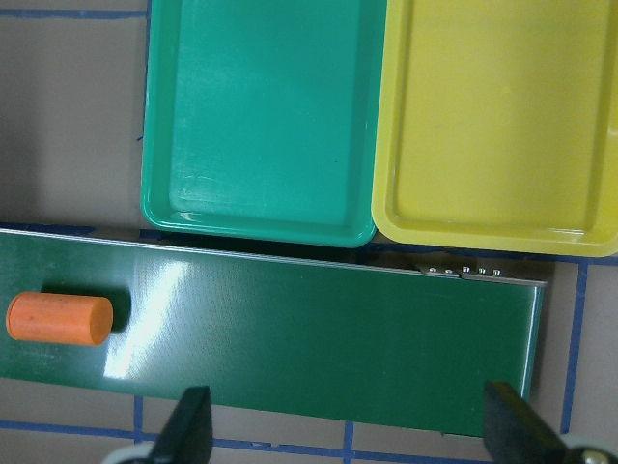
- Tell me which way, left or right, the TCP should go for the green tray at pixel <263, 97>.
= left
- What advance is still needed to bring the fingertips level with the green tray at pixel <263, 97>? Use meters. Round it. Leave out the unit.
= 0.34
